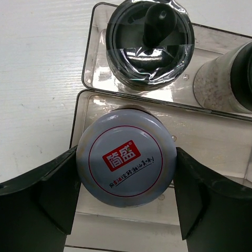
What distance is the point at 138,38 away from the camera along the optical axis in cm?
13.6

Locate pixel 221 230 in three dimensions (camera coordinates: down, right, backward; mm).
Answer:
(33, 30, -63)

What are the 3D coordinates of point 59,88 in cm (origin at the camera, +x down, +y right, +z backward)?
(-4.4, -8.0, -24.9)

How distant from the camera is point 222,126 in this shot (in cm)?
26.1

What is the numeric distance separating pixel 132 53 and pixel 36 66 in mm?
155

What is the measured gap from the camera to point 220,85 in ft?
0.593

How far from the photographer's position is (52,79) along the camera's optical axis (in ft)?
0.813

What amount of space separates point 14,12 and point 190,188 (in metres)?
0.265

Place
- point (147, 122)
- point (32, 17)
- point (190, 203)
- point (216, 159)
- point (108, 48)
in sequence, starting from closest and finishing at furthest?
point (190, 203) < point (147, 122) < point (108, 48) < point (32, 17) < point (216, 159)

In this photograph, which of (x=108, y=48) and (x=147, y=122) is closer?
(x=147, y=122)

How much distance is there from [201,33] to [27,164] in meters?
0.265

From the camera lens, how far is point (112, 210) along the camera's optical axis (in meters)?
0.267

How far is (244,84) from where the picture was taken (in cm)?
14.9

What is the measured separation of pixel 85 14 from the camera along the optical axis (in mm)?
241

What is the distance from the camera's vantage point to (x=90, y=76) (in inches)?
9.78

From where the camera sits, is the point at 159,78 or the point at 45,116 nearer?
the point at 159,78

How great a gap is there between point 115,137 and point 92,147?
0.048 feet

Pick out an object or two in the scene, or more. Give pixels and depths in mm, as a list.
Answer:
- white red-labelled lid (127, 162): 120 mm
